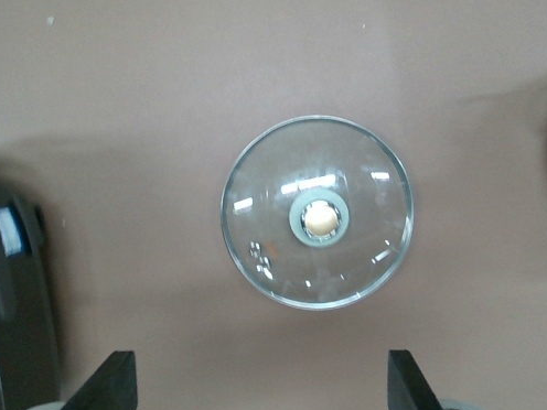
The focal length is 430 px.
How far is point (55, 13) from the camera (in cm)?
51.6
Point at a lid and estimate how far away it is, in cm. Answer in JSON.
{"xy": [317, 207], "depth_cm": 49.7}
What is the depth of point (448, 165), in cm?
53.4
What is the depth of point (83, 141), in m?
0.526
